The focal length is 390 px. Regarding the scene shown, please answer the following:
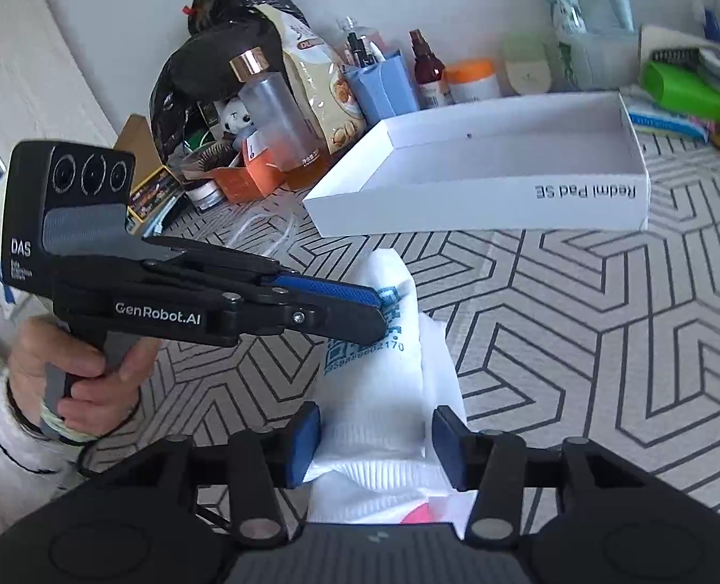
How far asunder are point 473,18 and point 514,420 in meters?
0.500

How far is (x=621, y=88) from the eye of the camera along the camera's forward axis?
31.6cm

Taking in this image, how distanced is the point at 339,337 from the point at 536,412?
9.7 centimetres

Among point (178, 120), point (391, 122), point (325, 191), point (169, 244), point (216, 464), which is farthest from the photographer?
point (178, 120)

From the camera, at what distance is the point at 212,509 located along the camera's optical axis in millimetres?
191

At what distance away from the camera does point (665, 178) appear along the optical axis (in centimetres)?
23.7

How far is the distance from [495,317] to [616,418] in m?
0.090

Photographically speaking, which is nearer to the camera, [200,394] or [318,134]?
[200,394]

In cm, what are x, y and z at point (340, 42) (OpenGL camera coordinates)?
(-3.0, 34.9, -47.8)

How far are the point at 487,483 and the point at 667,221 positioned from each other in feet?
0.806

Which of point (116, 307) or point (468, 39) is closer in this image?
point (116, 307)

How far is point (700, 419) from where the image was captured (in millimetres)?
120

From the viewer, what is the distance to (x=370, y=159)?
415 mm

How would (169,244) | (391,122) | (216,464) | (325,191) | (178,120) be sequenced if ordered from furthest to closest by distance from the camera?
(178,120)
(391,122)
(325,191)
(169,244)
(216,464)

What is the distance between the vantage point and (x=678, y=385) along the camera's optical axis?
0.136 m

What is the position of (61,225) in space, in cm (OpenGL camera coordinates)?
(-14.5, 3.5, -15.2)

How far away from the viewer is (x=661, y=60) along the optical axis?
10.35 inches

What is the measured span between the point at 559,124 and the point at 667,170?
0.128 metres

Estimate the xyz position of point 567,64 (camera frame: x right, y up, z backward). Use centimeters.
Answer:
(24.1, 27.8, -37.3)

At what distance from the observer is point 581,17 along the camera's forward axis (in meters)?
0.330

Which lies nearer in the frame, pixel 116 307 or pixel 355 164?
pixel 116 307

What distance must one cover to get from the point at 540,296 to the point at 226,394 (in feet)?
0.696

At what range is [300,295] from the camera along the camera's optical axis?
0.563 ft
